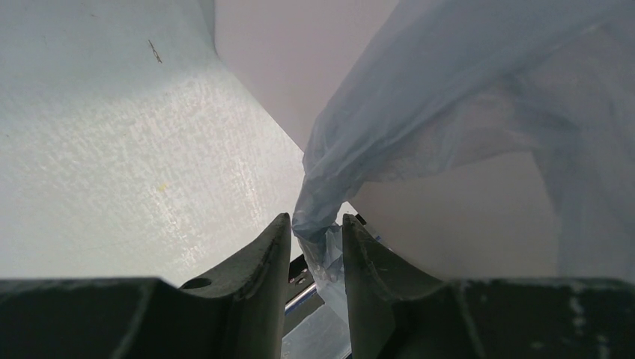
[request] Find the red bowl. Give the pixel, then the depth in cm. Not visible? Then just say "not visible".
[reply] not visible
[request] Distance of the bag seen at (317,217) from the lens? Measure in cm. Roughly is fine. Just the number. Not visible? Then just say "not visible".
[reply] 13
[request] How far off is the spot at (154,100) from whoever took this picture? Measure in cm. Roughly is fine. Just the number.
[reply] 15
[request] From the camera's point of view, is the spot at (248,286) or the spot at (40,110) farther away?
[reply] spot at (40,110)
